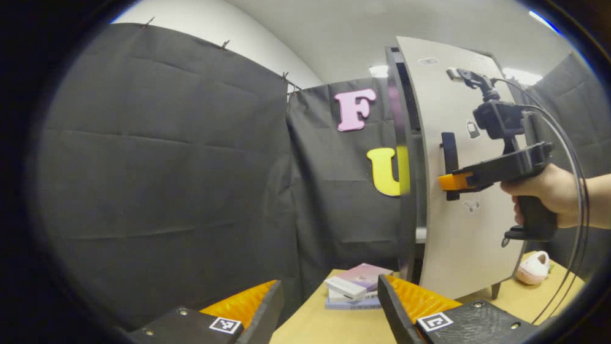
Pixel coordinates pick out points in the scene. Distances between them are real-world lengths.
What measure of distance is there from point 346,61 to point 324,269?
310.0 cm

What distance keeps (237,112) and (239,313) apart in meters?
1.083

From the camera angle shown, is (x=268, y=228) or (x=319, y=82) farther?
(x=319, y=82)

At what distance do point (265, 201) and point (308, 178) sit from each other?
1.041 feet

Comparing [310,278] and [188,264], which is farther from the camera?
[310,278]

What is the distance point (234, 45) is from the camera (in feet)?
4.366

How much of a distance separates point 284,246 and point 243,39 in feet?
6.769

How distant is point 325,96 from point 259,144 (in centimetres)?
66.5

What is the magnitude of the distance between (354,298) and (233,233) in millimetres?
636

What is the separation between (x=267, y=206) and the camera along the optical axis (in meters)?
1.073

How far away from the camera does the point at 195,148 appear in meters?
0.777

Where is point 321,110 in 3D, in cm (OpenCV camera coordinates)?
(11.0, -49.8, 134.2)

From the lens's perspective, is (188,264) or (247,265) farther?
(247,265)

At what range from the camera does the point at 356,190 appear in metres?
1.110

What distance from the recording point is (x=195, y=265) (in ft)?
2.179

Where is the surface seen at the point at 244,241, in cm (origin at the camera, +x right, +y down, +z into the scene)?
(-31.7, 39.7, 90.7)

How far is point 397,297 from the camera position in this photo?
0.092 metres

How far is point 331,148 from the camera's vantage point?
48.90 inches

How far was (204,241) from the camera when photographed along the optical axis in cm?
73.7

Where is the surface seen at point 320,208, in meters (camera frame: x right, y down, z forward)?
(0.089, 0.250, 1.161)

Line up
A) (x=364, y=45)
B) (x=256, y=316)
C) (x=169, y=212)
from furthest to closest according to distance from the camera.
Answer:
(x=364, y=45), (x=169, y=212), (x=256, y=316)

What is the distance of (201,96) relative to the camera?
807 mm

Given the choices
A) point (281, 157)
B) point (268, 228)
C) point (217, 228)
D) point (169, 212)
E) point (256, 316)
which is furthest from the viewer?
point (281, 157)
